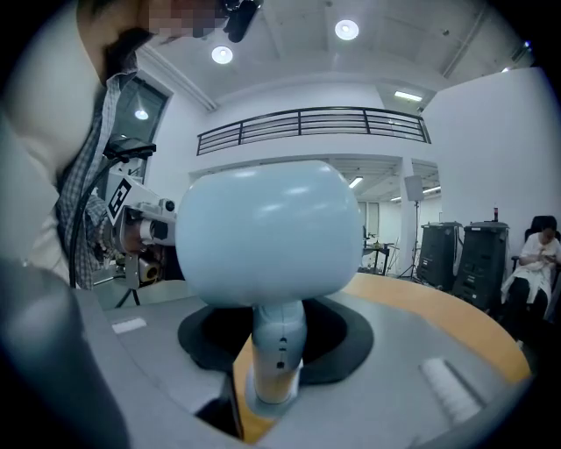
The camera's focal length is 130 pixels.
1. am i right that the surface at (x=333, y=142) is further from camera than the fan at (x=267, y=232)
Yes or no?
yes
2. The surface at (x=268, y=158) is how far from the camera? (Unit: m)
Estimated at 2.296 m.
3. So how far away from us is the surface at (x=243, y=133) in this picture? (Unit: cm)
253.7 cm from the camera.
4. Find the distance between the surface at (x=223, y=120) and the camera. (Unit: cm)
Roughly 270.3 cm.
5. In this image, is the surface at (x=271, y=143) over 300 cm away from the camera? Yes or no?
no
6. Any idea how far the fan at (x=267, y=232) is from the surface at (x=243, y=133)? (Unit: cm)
About 326.1 cm.
